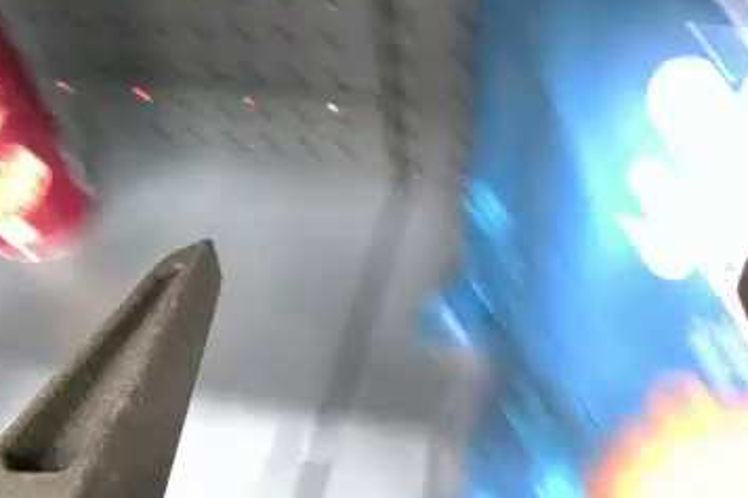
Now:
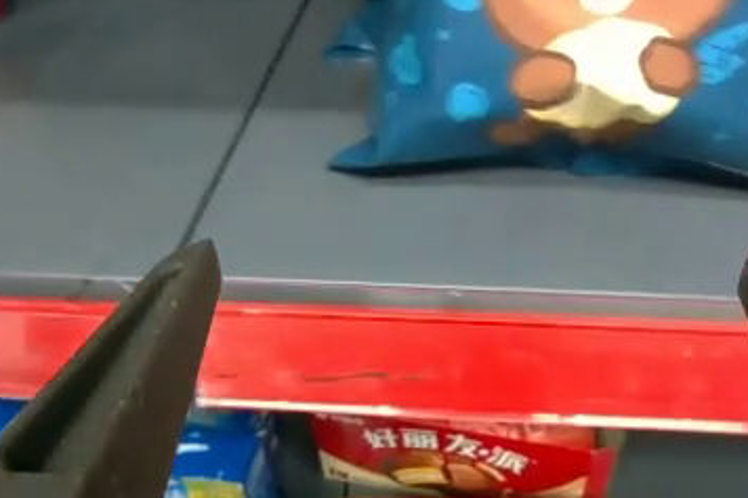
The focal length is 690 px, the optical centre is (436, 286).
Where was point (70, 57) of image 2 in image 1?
hidden
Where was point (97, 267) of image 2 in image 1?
out of view
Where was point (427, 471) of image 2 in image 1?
out of view
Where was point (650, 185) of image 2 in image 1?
out of view
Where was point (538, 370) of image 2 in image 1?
out of view
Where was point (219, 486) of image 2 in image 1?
out of view
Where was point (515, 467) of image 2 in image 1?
out of view
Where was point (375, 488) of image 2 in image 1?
out of view
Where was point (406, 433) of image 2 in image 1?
out of view
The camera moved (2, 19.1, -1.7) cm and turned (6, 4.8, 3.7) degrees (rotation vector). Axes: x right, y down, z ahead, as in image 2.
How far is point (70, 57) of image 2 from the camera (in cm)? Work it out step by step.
Match in image 1: hidden, so can't triangulate
Depth by eye ≈ 38.5 cm
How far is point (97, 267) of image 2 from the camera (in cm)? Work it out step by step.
Match in image 1: out of view, so can't triangulate
Depth by eye ≈ 25.7 cm
